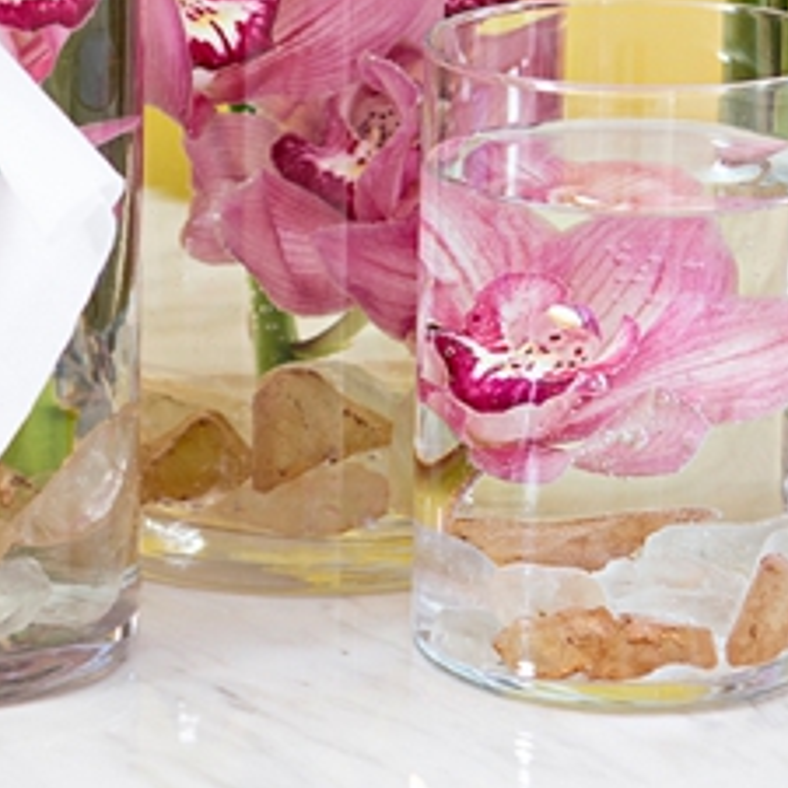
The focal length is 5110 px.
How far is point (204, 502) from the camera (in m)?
1.367
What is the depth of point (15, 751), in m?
1.262
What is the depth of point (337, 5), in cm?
132.2
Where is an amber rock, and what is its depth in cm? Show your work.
Position in the image: (600, 646)
Edges: (492, 642), (712, 646)
Size in the image = √((712 - 492)² + (646 - 642)²) = 220 px
True size ≈ 5.5 cm
Depth = focal length · true size / size in the image = 5110 · 5.5 / 220 = 127.8 cm
